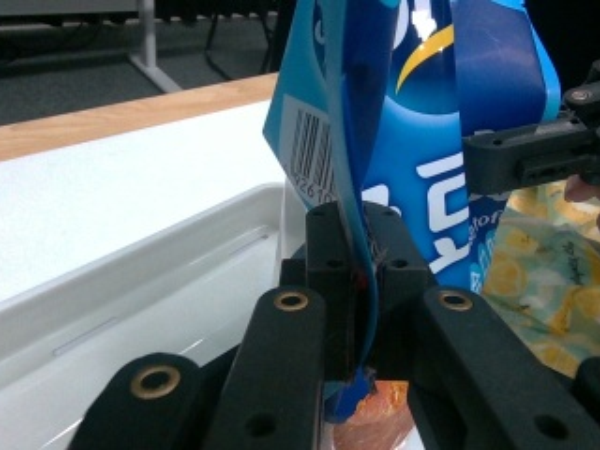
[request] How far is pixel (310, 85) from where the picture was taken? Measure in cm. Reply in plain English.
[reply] Pixel (310, 85) sits 10.6 cm from the camera.
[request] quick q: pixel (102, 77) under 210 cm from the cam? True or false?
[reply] True
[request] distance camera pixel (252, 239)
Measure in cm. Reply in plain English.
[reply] Pixel (252, 239) lies at roughly 29.9 cm from the camera.
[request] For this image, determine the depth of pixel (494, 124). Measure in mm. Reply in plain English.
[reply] Along the camera's viewing axis, pixel (494, 124) is 139 mm out.
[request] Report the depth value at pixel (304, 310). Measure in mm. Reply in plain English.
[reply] The z-distance from the camera to pixel (304, 310) is 68 mm.
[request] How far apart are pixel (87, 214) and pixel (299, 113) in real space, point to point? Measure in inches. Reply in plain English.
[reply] A straight line from pixel (87, 214) to pixel (299, 113) would be 9.1 in long.
